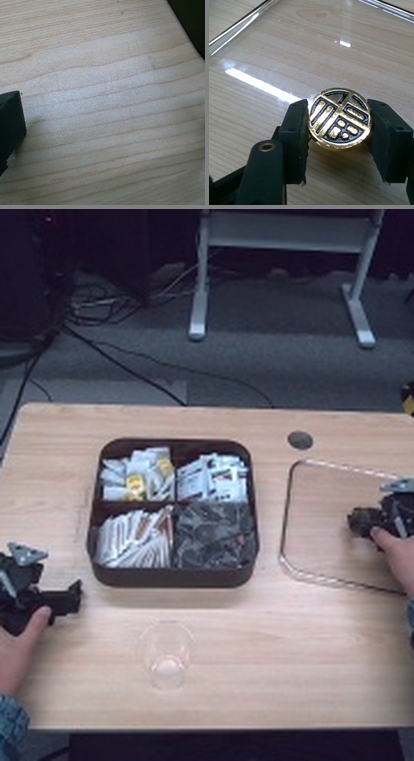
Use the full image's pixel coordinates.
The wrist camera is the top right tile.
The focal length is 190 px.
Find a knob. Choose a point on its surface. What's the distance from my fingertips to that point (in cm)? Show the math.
Where the fingertips would meet: at (335, 111), depth ≈ 11.2 cm
Knob: at (339, 117), depth ≈ 8.6 cm
Ahead = object depth − fingertip depth = 8.6 − 11.2 = -2.6 cm
Right of the fingertips ≈ 0.0 cm
Down from the fingertips ≈ 0.1 cm
Distance = √(ahead² + right² + down²) = √((-2.6)² + 0.0² + 0.1²) = 2.6 cm
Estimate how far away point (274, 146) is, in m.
0.067
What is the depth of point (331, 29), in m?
0.163
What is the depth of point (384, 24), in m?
0.163
